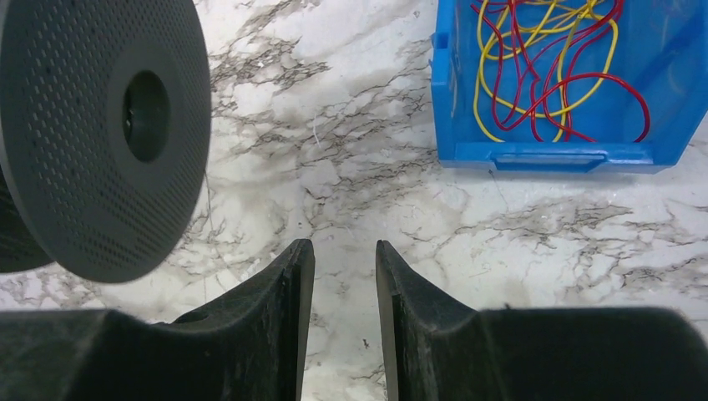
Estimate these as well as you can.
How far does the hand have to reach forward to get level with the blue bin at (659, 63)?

13.8 cm.

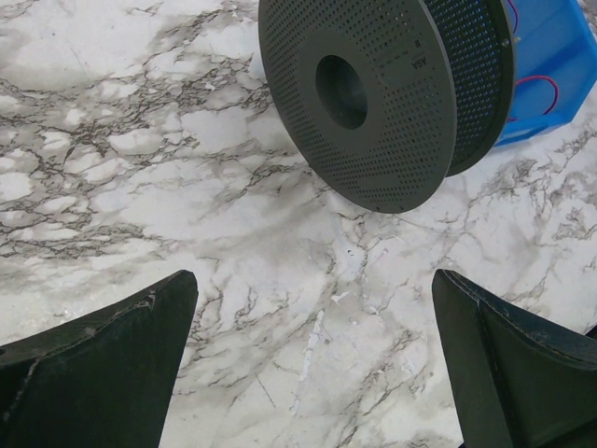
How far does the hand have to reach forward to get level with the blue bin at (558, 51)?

35.2 cm.

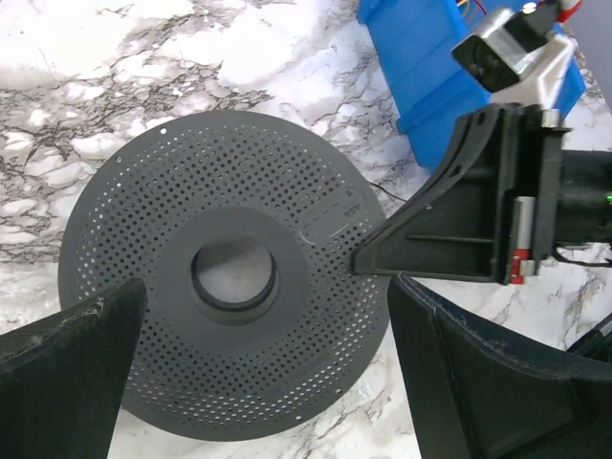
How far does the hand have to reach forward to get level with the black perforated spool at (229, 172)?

9.9 cm.

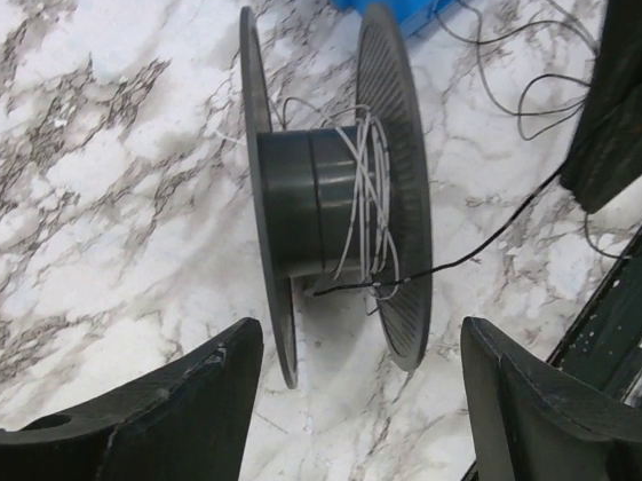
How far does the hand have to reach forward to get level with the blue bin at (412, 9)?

28.7 cm.

